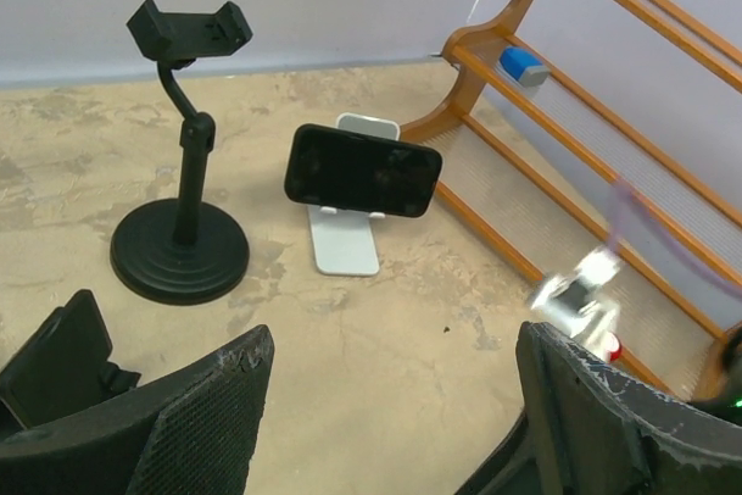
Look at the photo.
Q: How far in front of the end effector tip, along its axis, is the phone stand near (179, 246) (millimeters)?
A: 221 mm
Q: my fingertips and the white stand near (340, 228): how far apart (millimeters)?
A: 419 mm
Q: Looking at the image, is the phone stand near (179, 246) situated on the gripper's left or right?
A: Left
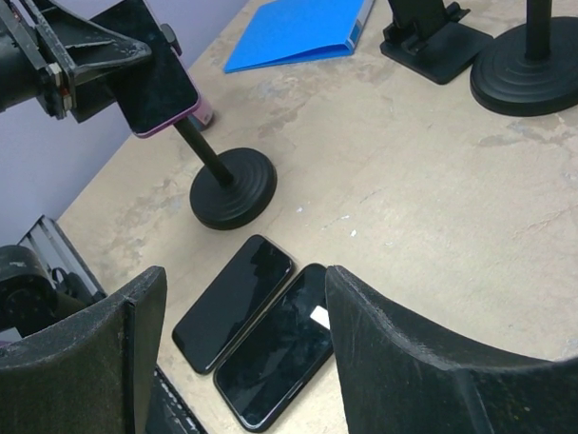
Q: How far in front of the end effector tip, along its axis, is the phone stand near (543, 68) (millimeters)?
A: 262 mm
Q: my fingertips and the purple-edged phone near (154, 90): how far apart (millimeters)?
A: 287 mm
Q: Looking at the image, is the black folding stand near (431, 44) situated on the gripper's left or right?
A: Right
